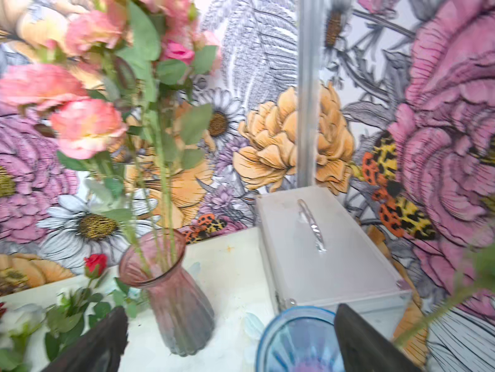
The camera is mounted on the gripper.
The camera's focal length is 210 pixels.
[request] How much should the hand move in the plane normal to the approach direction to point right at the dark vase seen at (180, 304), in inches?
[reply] Go 3.2 in to the left and 8.1 in down.
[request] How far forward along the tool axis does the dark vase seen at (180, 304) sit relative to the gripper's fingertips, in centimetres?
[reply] Around 16.0 cm forward.
